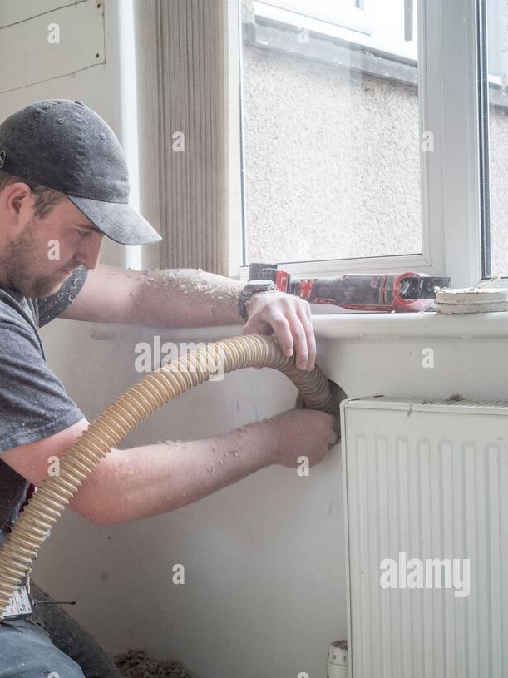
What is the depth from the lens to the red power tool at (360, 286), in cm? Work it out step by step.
Edge pixels: (247, 276), (448, 287)
Physical size across the view ≈ 35.1 cm
Size in pixels = √((448 − 247)² + (287 − 276)²) = 201 px
Focal length ≈ 840 px
Depth = focal length × physical size ÷ size in pixels = 840 × 35.1 ÷ 201 = 146.7 cm
